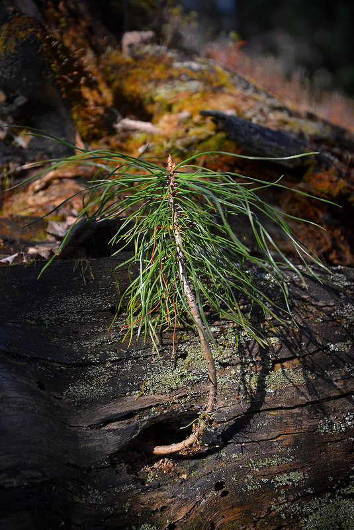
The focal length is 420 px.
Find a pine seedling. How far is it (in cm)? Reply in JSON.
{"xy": [190, 250], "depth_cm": 29.3}
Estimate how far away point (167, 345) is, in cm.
31.4
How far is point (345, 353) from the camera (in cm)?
33.3
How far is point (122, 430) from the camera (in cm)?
27.8
